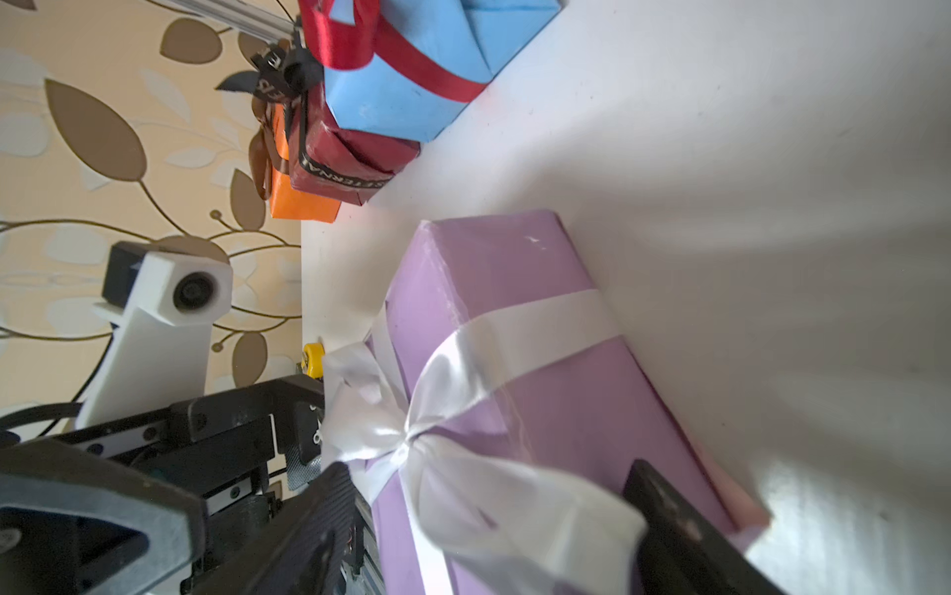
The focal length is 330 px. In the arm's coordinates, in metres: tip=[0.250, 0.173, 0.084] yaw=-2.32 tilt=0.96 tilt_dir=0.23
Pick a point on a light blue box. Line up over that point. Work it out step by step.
Light blue box: pixel (470, 35)
Going straight down, the gripper lands at: (504, 472)
Offset right in the image ≈ -0.062 m
Offset up in the image ≈ 0.174 m
Image right, in the arm's axes = (cos(yaw), sin(yaw)) = (cos(-2.32), sin(-2.32)) = (-0.681, -0.732)
Image up, in the arm's axes = (-sin(yaw), cos(yaw)) = (0.732, -0.681)
Move = offset right · image right + offset up · image up = -0.062 · (-0.681, -0.732) + 0.174 · (0.732, -0.681) = (0.170, -0.073) m
New position = tip + move = (0.250, 0.173) + (0.170, -0.073) = (0.420, 0.100) m
Length of the move = √(0.170² + (-0.073)²) = 0.185 m
Lined up before moving (within 0.02 m)? 0.185 ≥ 0.02, so no
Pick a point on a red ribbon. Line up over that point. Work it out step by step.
Red ribbon: pixel (342, 44)
Going straight down, the gripper lands at: (504, 472)
Offset right in the image ≈ -0.082 m
Offset up in the image ≈ 0.154 m
Image right, in the arm's axes = (cos(yaw), sin(yaw)) = (cos(-2.32), sin(-2.32)) = (-0.681, -0.732)
Image up, in the arm's axes = (-sin(yaw), cos(yaw)) = (0.732, -0.681)
Move = offset right · image right + offset up · image up = -0.082 · (-0.681, -0.732) + 0.154 · (0.732, -0.681) = (0.169, -0.045) m
New position = tip + move = (0.250, 0.173) + (0.169, -0.045) = (0.419, 0.128) m
Length of the move = √(0.169² + (-0.045)²) = 0.175 m
Lined up before moving (within 0.02 m)? 0.175 ≥ 0.02, so no
